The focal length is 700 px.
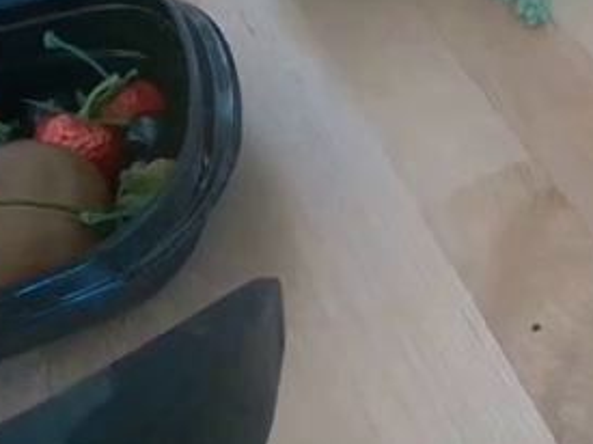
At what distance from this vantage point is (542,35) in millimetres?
285

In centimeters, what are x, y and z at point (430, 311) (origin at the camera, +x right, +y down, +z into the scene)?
(4.4, 2.9, 22.9)

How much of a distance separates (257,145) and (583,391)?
0.524 feet

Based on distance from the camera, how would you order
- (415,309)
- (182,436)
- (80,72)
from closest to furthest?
(182,436), (415,309), (80,72)

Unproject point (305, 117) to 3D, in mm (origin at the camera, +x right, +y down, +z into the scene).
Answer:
(5, -44, 296)

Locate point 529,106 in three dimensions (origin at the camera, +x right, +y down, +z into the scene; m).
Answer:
(0.092, -0.046, 0.266)

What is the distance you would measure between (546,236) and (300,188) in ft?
0.312

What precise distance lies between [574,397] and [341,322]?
0.079m

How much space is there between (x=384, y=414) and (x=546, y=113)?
132 mm

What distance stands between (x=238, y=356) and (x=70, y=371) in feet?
0.604

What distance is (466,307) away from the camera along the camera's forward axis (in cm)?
22.6

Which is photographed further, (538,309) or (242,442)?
(538,309)

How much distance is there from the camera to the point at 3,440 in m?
0.067

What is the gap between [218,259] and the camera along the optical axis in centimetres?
26.6

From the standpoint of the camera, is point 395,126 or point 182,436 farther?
point 395,126

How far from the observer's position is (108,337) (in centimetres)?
26.0

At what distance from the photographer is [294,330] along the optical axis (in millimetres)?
239

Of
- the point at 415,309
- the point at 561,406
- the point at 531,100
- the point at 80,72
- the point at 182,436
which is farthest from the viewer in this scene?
the point at 80,72

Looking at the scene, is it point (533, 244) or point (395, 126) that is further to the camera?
point (395, 126)

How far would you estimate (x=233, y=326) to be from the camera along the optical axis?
0.296 feet

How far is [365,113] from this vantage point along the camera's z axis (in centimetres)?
28.7

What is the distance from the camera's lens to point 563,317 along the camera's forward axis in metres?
0.213

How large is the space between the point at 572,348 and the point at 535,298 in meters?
0.020
